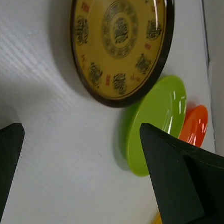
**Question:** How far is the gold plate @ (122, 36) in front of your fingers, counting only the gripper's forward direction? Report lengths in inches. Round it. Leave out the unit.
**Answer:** 4

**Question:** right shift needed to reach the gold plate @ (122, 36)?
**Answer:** yes

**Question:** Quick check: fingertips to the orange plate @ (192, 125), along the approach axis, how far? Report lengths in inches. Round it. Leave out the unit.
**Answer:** 5

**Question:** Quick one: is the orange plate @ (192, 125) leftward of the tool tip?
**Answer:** no

